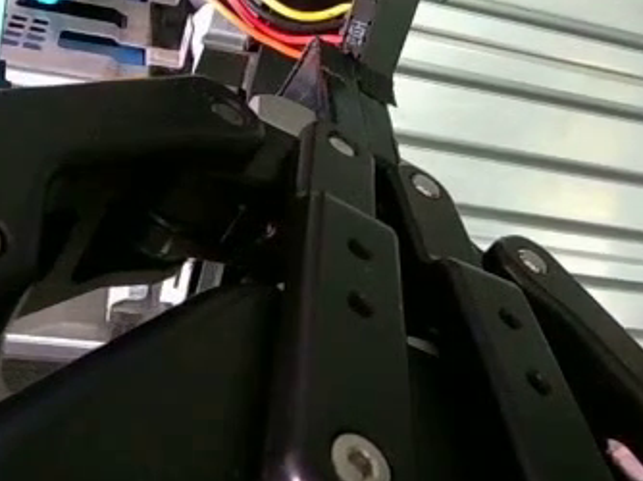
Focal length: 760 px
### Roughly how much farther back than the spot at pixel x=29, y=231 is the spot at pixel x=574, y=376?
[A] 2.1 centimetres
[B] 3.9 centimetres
B

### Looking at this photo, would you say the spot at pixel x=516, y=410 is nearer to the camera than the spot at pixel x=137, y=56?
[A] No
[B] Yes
B

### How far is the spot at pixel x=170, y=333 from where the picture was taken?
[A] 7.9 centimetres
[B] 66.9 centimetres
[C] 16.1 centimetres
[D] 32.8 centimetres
A

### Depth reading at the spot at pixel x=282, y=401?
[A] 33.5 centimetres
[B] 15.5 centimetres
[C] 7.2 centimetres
C

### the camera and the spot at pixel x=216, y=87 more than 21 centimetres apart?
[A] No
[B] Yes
A

